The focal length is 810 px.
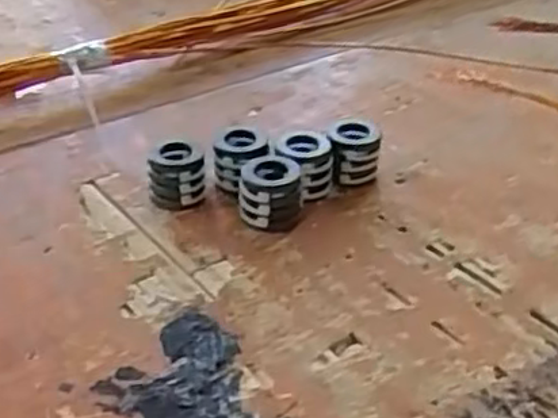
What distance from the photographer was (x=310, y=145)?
676 millimetres

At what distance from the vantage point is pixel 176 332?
1.789 feet

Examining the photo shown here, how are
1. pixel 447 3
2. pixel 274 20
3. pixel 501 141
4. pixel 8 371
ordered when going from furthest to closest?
pixel 447 3, pixel 274 20, pixel 501 141, pixel 8 371

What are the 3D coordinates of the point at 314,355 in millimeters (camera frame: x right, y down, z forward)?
(23, 93, 530)

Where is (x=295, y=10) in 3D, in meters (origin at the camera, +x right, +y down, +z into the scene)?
(0.021, -0.248, 1.005)

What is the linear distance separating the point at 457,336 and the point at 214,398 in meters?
0.17

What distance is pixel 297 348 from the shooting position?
534mm

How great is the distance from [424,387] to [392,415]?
0.03 metres

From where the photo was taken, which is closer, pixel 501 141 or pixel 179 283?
pixel 179 283

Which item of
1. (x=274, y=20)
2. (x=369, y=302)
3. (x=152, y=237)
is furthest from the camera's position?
(x=274, y=20)

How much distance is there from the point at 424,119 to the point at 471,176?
4.54 inches

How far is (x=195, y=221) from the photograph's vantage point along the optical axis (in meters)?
0.65

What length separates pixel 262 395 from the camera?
19.62 inches

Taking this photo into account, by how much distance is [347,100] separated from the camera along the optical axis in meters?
0.85

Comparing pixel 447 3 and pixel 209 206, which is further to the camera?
pixel 447 3

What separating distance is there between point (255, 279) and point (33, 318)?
0.16 m

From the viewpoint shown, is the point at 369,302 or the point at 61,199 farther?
the point at 61,199

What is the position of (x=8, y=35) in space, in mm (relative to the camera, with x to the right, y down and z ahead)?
(-337, -216, 988)

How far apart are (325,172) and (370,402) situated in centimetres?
22.9

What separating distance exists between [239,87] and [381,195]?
0.25 m

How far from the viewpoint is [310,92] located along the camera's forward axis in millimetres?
862

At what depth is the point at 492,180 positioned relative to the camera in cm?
72.0

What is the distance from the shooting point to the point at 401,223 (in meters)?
0.66
